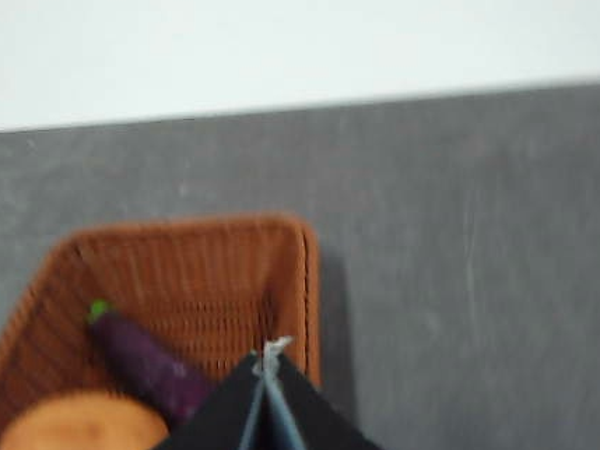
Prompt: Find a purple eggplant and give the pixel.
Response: column 147, row 361

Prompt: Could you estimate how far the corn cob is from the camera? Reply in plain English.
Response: I don't see any corn cob in this image.

